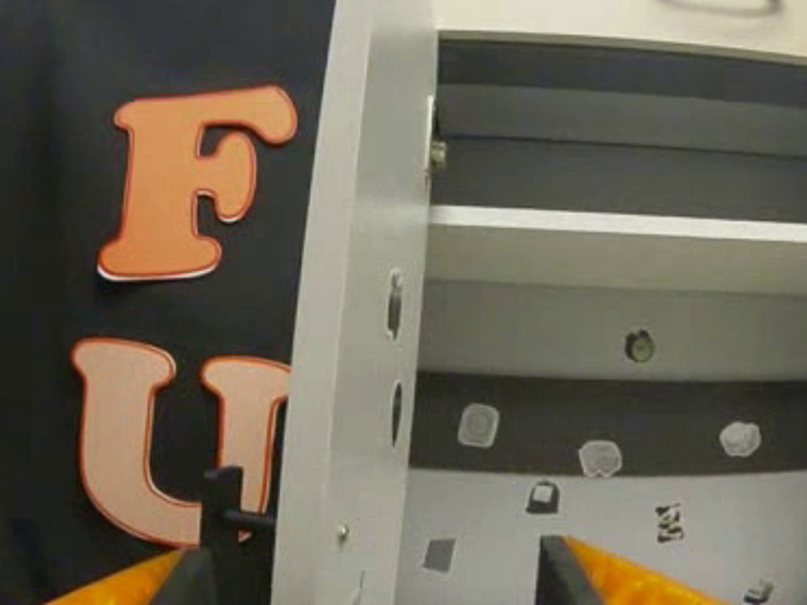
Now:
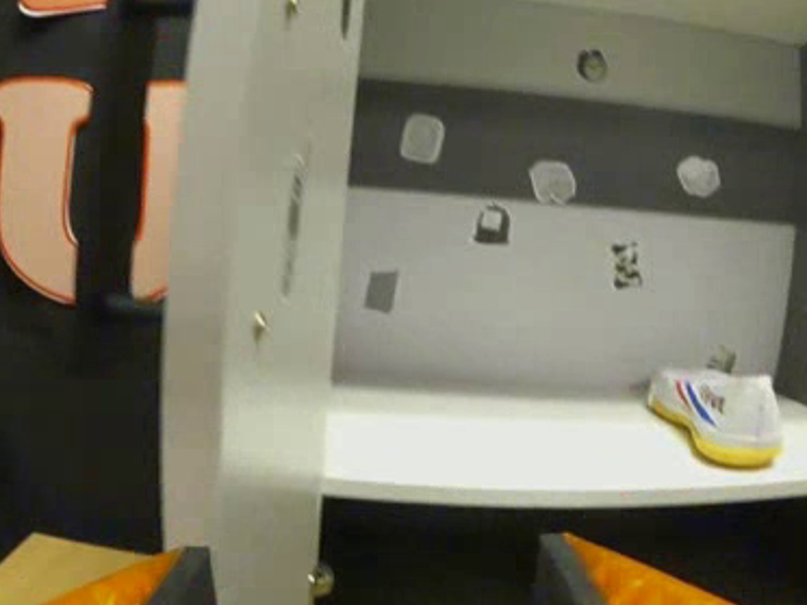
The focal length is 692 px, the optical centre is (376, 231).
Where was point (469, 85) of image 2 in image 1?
[522, 374]
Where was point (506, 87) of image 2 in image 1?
[557, 374]
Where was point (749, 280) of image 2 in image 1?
[787, 525]
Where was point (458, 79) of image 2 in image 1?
[512, 368]
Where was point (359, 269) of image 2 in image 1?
[418, 537]
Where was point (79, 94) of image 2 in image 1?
[157, 360]
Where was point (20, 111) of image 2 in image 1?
[102, 369]
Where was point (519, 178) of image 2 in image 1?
[569, 457]
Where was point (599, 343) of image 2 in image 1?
hidden
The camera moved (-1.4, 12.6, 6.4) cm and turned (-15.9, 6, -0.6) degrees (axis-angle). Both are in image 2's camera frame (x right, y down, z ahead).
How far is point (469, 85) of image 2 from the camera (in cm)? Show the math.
Match in image 1: (522, 374)
Lens distortion: too large to triangulate
Estimated depth: about 65.4 cm
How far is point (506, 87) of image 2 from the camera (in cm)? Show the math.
Match in image 1: (557, 374)
Lens distortion: too large to triangulate
Estimated depth: about 65.7 cm
